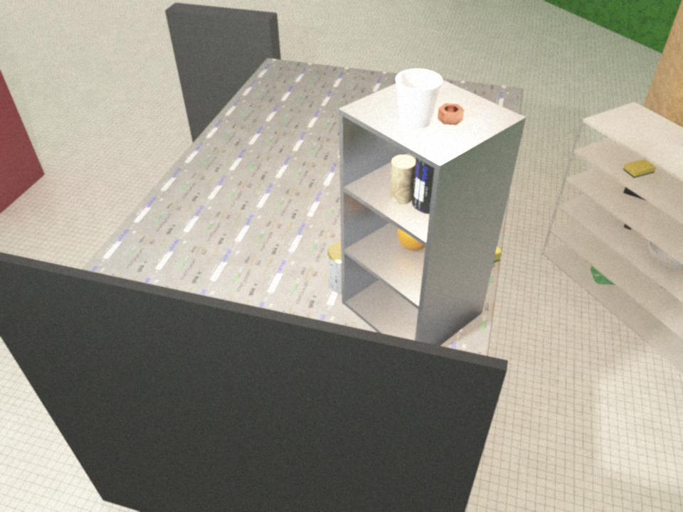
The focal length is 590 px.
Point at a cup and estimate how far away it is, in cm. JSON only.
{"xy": [417, 99], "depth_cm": 96.2}
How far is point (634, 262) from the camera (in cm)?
218.4
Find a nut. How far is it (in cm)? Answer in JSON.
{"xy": [450, 114], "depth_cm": 100.5}
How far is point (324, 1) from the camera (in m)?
4.925
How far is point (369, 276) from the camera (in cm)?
141.4
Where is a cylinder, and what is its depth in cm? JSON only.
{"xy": [402, 179], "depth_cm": 108.7}
